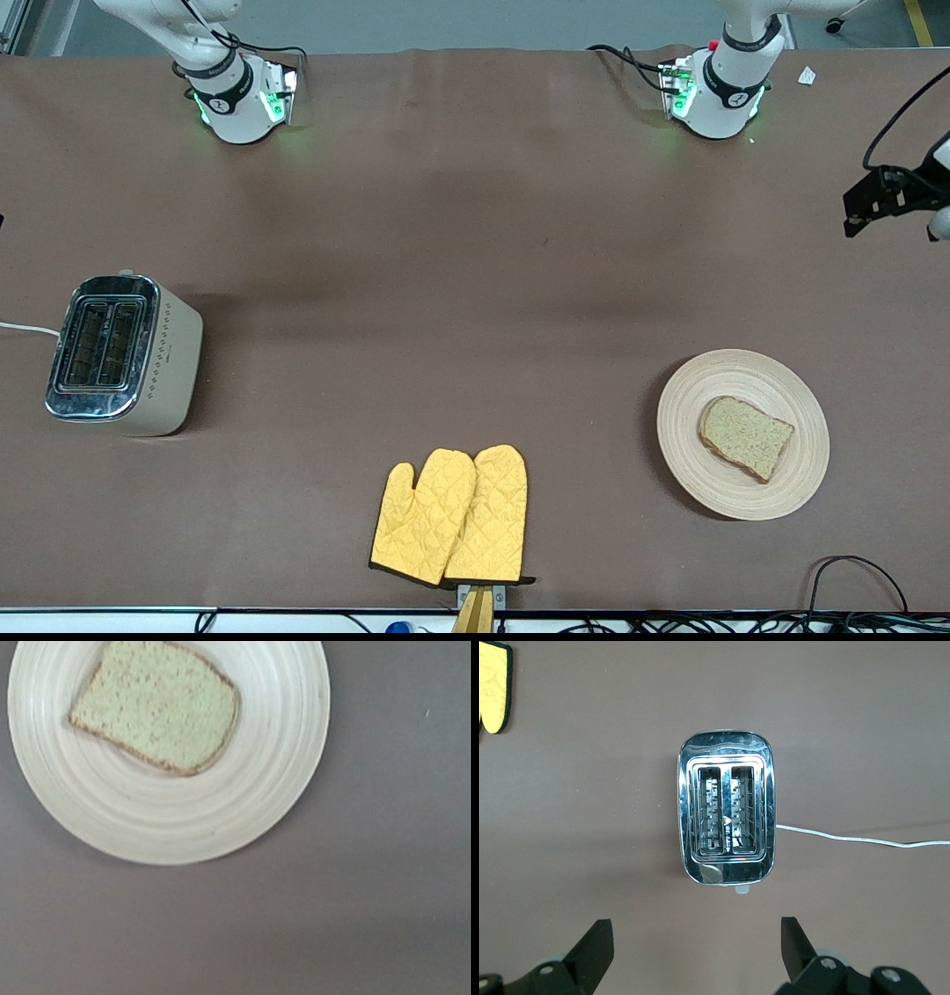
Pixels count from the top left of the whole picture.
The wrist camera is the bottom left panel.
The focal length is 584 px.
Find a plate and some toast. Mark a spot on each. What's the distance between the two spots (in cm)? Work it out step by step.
Plate: pixel (267, 767), depth ≈ 56.9 cm
Toast: pixel (155, 695), depth ≈ 55.7 cm
Gap across the image ≈ 12.9 cm
Depth gap = 56.9 - 55.7 = 1.2 cm
Distance = sqrt(gap across the image^2 + depth gap^2) = sqrt(12.9^2 + 1.2^2) = 13.0 cm
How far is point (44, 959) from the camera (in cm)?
61.6
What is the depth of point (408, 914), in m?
0.596
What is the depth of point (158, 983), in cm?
61.5
